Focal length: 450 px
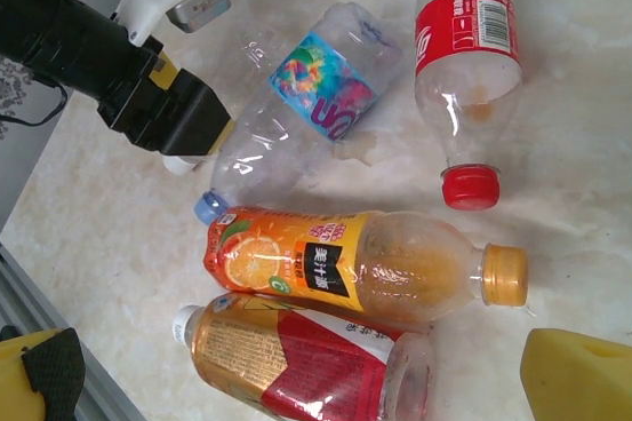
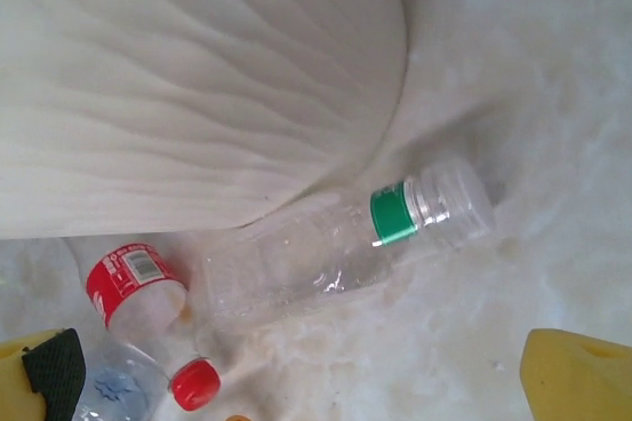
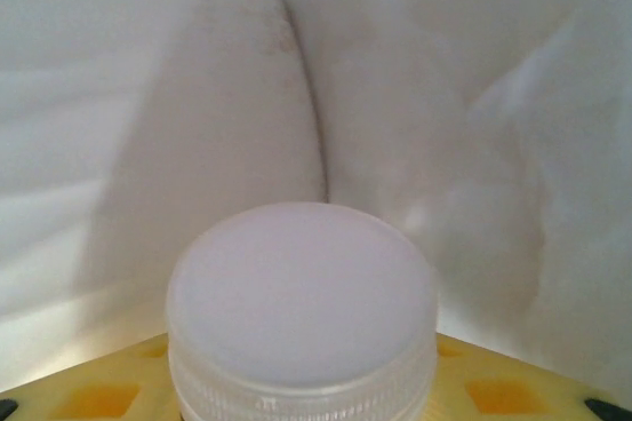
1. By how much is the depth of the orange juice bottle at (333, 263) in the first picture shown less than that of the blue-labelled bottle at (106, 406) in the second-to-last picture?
7.2 cm
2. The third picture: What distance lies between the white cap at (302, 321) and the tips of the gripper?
3.4 cm
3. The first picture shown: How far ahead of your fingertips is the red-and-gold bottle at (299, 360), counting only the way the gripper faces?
10.7 cm
